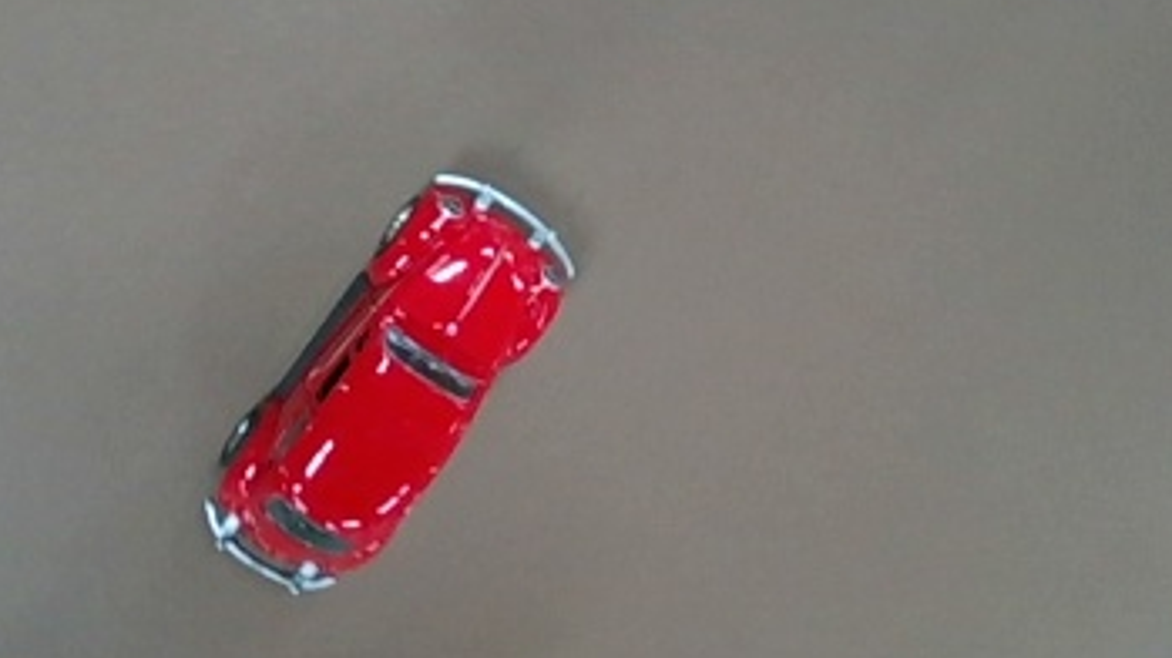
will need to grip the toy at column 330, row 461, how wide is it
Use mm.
46
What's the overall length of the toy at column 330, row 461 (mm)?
120
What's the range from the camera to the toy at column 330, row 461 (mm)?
317
